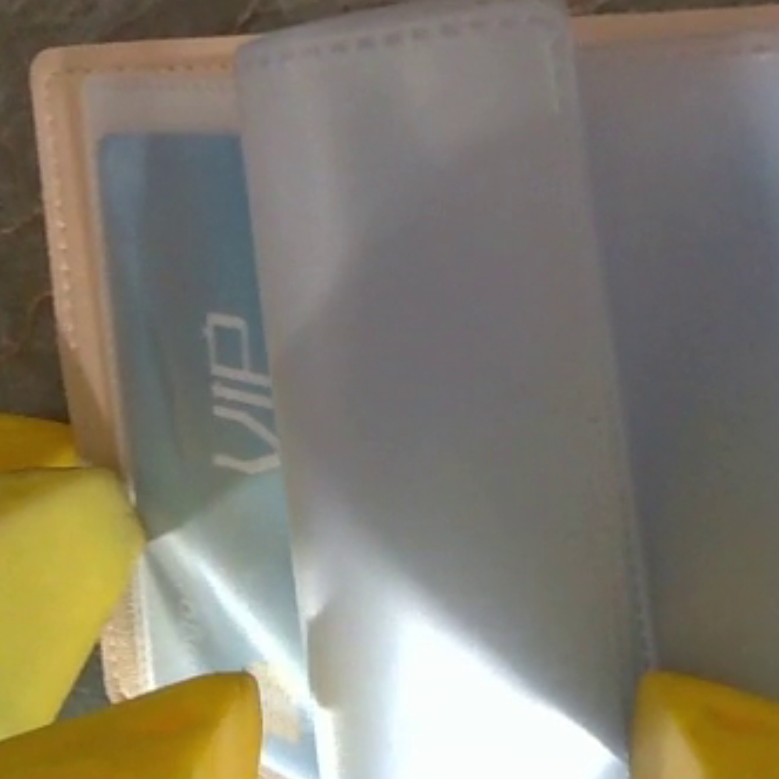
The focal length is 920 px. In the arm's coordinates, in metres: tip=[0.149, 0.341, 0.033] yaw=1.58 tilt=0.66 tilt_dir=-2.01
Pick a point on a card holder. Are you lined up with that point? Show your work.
Card holder: pixel (414, 134)
Where the gripper would land, going straight down: (459, 709)
Error right in the picture ≈ -0.002 m
Error up in the picture ≈ 0.057 m
Picture right, in the arm's axes = (cos(yaw), sin(yaw)) = (cos(1.58), sin(1.58)) = (-0.009, 1.000)
Picture up, in the arm's axes = (-sin(yaw), cos(yaw)) = (-1.000, -0.009)
Move = error right * picture right + error up * picture up = -0.002 * (-0.009, 1.000) + 0.057 * (-1.000, -0.009) = (-0.057, -0.003) m
Goal = tip + move = (0.149, 0.341) + (-0.057, -0.003) = (0.092, 0.338) m
Length of the move = sqrt((-0.057)^2 + (-0.003)^2) = 0.057 m
Lined up (within 0.02 m)? 0.057 >= 0.02, so no
